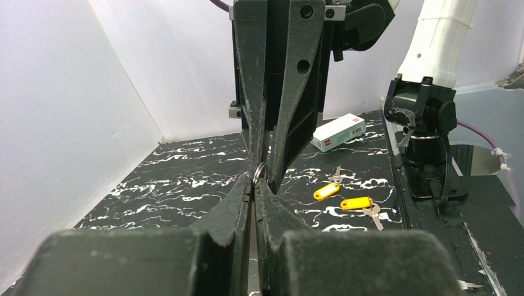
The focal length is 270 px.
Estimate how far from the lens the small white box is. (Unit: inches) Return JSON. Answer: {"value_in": 22.7}
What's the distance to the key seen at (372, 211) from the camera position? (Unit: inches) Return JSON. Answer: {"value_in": 15.9}
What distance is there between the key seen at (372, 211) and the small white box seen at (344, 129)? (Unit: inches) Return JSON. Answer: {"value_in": 8.7}
